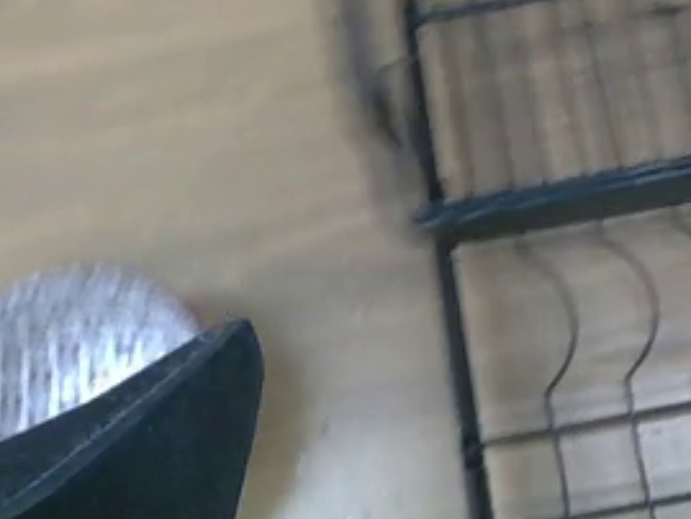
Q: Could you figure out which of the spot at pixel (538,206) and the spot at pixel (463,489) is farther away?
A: The spot at pixel (463,489) is the more distant one.
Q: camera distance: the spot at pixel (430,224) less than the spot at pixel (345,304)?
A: yes
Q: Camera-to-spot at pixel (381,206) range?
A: The spot at pixel (381,206) sits about 49.2 cm away.
